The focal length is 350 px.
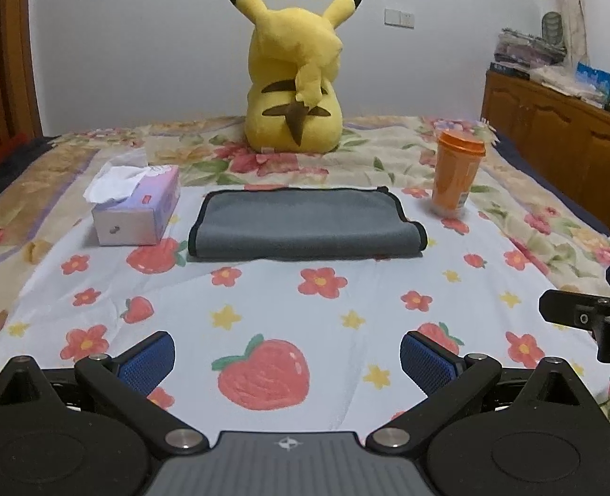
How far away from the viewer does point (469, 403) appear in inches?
2.83

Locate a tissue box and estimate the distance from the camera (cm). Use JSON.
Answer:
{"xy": [135, 205], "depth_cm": 39.7}

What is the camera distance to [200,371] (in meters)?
0.273

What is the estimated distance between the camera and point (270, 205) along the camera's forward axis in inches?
20.09

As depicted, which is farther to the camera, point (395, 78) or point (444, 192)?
point (395, 78)

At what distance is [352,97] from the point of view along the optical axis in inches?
67.38

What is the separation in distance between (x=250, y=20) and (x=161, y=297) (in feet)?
2.422

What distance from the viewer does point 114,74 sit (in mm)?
1430

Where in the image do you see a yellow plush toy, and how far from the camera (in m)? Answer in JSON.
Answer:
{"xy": [294, 82], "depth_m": 0.713}

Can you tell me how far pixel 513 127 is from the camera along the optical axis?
5.036 ft

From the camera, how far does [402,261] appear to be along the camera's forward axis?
1.402ft

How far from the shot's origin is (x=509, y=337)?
0.320 meters

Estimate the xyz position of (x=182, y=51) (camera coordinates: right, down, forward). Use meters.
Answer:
(-0.586, -0.960, 1.439)

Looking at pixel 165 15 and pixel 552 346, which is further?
pixel 165 15

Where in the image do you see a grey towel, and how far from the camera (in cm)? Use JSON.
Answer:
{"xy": [305, 226], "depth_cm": 45.2}

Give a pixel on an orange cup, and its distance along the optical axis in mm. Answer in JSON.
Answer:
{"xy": [456, 178], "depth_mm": 500}

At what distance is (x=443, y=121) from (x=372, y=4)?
0.867 metres

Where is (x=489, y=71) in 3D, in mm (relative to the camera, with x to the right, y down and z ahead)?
(1069, -1014, 1636)

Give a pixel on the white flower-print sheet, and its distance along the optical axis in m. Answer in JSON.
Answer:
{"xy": [286, 304], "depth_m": 0.353}

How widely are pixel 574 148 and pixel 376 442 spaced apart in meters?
1.635

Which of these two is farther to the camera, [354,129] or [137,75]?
[137,75]

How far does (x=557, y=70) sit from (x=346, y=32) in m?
1.087
